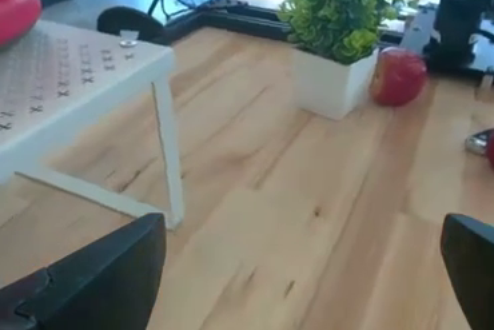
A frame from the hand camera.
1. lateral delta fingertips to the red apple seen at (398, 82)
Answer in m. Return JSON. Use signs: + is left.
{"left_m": -0.123}
